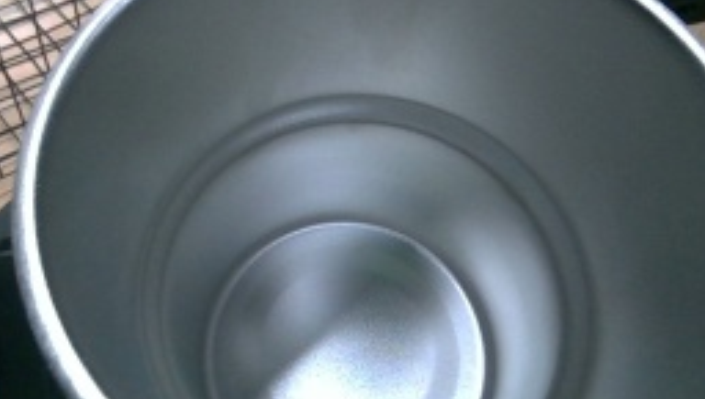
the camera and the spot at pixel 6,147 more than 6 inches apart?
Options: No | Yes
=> Yes
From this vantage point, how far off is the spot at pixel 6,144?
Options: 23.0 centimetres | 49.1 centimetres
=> 23.0 centimetres
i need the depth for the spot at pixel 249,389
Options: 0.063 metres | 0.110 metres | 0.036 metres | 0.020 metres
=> 0.110 metres
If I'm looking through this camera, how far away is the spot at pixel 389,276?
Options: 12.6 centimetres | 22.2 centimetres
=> 12.6 centimetres
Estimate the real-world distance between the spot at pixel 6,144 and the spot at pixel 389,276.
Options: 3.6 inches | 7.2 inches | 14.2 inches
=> 7.2 inches
